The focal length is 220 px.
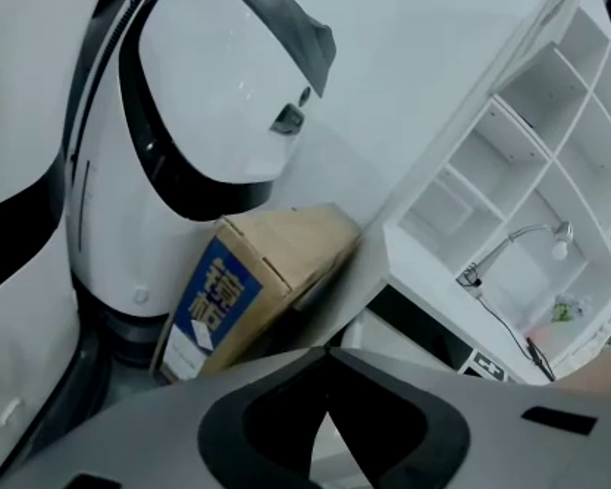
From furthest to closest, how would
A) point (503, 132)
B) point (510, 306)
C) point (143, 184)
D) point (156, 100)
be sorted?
point (510, 306) > point (503, 132) > point (143, 184) > point (156, 100)

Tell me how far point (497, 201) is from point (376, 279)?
0.605m

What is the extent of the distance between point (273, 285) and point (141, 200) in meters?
0.302

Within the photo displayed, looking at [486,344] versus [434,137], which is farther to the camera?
[434,137]

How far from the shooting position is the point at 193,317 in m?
0.379

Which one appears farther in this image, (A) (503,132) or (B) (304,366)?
(A) (503,132)

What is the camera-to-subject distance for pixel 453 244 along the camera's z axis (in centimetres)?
71.1

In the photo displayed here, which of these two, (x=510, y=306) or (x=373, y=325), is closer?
(x=373, y=325)

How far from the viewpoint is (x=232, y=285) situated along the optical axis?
31.6cm

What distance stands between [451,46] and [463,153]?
44.5cm

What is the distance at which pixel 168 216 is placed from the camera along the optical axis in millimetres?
397

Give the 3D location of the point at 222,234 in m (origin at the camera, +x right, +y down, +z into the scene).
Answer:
(-0.118, -0.014, 0.308)

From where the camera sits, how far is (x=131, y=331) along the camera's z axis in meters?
0.496

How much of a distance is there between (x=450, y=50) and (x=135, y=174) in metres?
1.081

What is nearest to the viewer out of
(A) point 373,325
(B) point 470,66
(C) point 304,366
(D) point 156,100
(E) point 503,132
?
(C) point 304,366

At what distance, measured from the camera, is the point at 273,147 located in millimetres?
535

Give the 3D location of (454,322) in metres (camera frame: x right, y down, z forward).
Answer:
(0.233, 0.126, 0.298)

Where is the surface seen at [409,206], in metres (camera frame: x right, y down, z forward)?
(0.302, -0.111, 0.601)

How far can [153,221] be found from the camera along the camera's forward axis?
0.389 m

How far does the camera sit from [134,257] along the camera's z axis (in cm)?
41.2

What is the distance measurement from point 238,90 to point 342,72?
63.2 cm

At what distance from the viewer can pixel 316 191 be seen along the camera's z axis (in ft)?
2.947

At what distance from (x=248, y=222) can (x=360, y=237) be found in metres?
0.535
